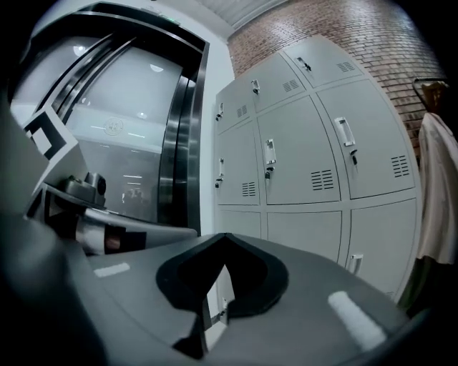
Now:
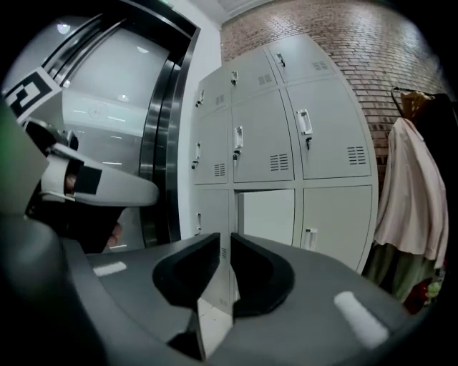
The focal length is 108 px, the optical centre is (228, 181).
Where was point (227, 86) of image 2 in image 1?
[249, 96]
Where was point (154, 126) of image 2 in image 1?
[174, 142]
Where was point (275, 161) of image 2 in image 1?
[318, 178]
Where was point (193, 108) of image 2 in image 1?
[213, 122]
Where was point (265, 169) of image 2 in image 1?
[307, 189]
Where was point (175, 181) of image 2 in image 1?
[197, 200]
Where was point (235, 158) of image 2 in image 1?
[267, 176]
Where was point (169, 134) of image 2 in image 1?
[190, 149]
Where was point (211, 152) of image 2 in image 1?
[237, 169]
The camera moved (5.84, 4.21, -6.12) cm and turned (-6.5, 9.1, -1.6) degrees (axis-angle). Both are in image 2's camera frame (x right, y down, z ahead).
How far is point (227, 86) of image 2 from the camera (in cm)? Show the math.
Match in image 1: (249, 96)
Lens distortion: too large to triangulate
Estimated depth ~ 54.2 cm
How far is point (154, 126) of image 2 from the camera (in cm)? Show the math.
Match in image 1: (174, 142)
Lens distortion: too large to triangulate
Estimated depth ~ 66.8 cm
